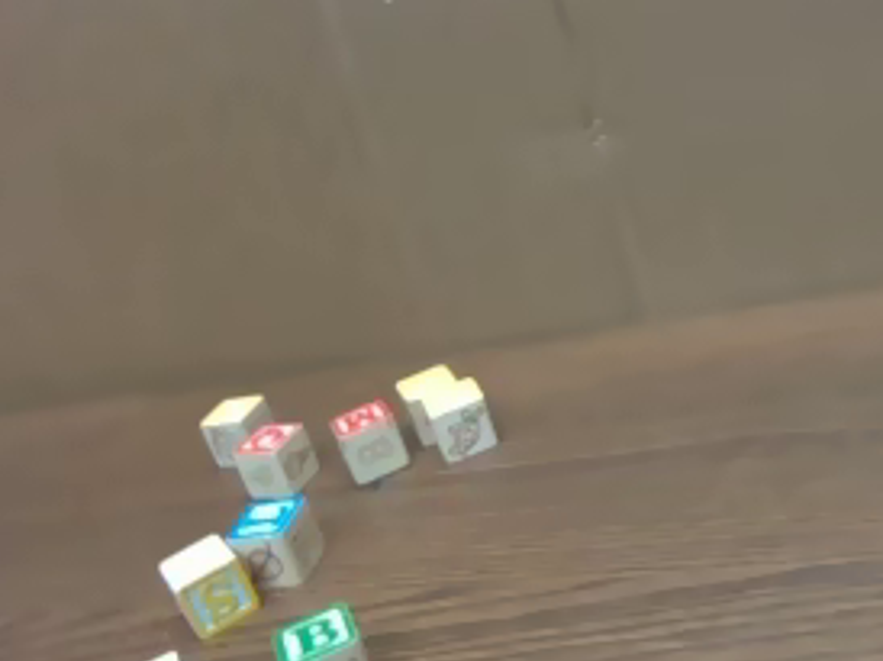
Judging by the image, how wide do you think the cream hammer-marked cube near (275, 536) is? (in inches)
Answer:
Around 1.4 in, I'd say.
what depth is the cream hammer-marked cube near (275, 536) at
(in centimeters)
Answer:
Looks like 47.5 cm.
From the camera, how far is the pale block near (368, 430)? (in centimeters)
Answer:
54.8 cm or so.
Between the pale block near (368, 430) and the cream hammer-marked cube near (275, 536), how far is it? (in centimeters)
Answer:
~9.0 cm
